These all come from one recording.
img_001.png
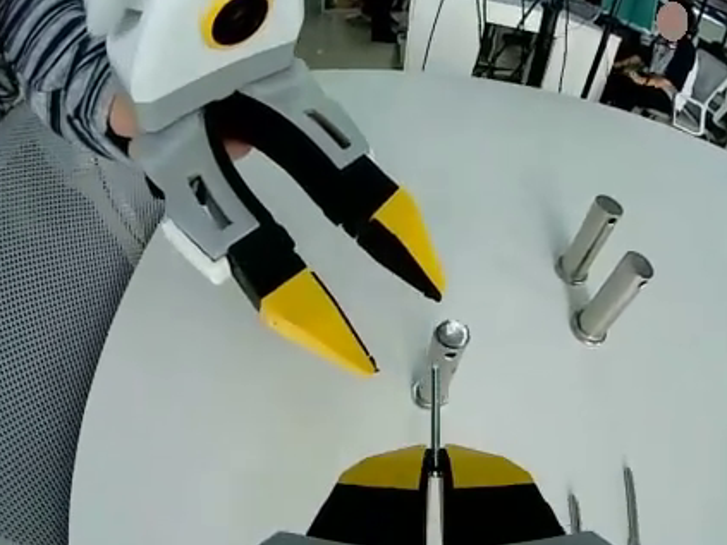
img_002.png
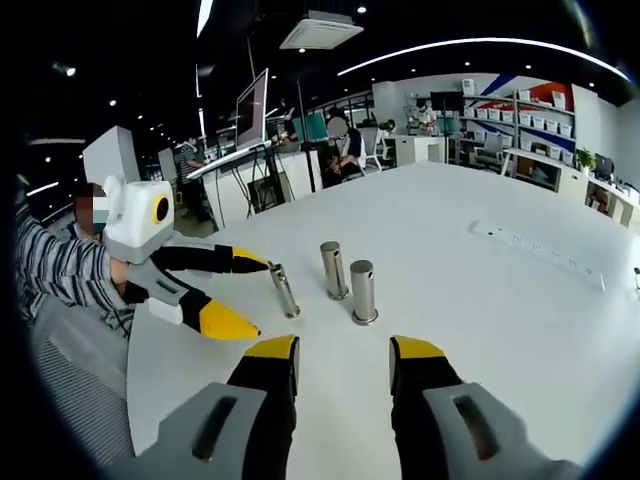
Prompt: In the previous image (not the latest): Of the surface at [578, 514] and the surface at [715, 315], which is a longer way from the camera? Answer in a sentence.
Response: That's the surface at [715, 315].

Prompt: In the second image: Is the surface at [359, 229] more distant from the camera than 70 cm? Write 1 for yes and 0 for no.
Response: 0

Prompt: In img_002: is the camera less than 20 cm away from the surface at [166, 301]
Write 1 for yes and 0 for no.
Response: 1

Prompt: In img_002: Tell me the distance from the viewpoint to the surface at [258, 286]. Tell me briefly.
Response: Approximately 27.1 cm.

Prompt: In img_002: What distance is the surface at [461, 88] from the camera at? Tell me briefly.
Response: About 324.6 cm.

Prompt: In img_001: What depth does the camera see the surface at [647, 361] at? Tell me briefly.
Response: 17.8 cm from the camera.

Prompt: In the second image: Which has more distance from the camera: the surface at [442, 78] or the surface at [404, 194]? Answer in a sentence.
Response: The surface at [442, 78] is the farther one.

